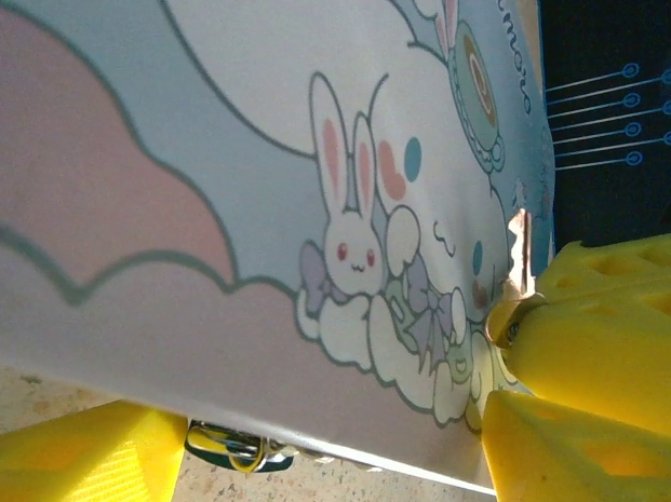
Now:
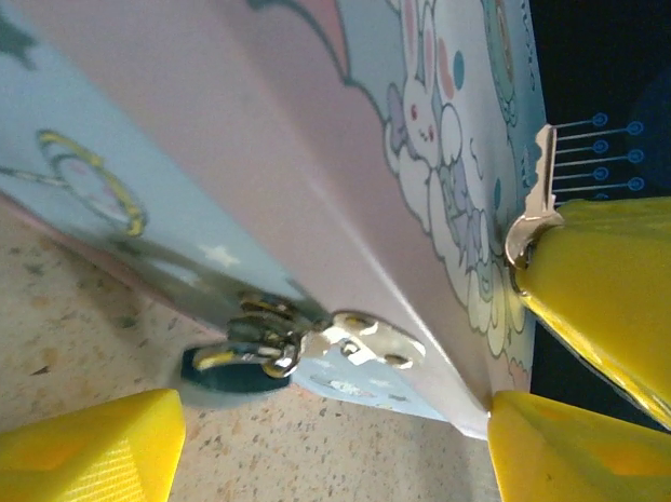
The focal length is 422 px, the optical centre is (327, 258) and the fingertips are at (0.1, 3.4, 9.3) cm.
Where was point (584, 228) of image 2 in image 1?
[569, 308]
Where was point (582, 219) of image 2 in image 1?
[570, 289]
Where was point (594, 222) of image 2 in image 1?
[583, 295]
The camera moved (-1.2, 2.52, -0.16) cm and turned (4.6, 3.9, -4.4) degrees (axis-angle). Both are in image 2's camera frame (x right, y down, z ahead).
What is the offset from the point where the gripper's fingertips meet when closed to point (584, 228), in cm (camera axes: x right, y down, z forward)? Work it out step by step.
Same point in image 1: (569, 308)
Lens distortion: small
Corrected for the turn = (569, 308) rotated by (-4.6, -3.9, 4.4) degrees = (530, 357)
Disparity in y = 357 - 228 = 129 px
Pixels from centre = 357 - 258 = 99 px
Depth = (focal length · move down - pixels from centre · move ahead) / disparity = (422 · 2.52 - 99 · (-0.16)) / 129 = (1063.44 - (-15.84)) / 129 = 1079.28 / 129 = 8.4 cm
Right of the camera = (x - centre x) · depth / focal length = (584 - 327) · 8.4 / 422 = 5.1 cm
Down from the camera = (y - centre y) · depth / focal length = (228 - 258) · 8.4 / 422 = -0.6 cm
From the fingertips = (right, down, depth) - fingertips = (5.1, -0.6, 8.4) - (0.1, 3.4, 9.3) = (5.0, -4.0, -0.9) cm
Between the fingers? no
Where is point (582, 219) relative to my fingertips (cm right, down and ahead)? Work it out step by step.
Same point in image 1: (570, 289)
Lens distortion: small
Corrected for the turn = (570, 289) rotated by (-4.6, -3.9, 4.4) degrees = (531, 339)
Disparity in y = 339 - 219 = 120 px
Pixels from centre = 339 - 258 = 81 px
Depth = (focal length · move down - pixels from centre · move ahead) / disparity = (422 · 2.52 - 81 · (-0.16)) / 120 = (1063.44 - (-12.96)) / 120 = 1076.4 / 120 = 9.0 cm
Right of the camera = (x - centre x) · depth / focal length = (582 - 327) · 9.0 / 422 = 5.4 cm
Down from the camera = (y - centre y) · depth / focal length = (219 - 258) · 9.0 / 422 = -0.8 cm
From the fingertips = (right, down, depth) - fingertips = (5.4, -0.8, 9.0) - (0.1, 3.4, 9.3) = (5.3, -4.2, -0.3) cm
Between the fingers? no
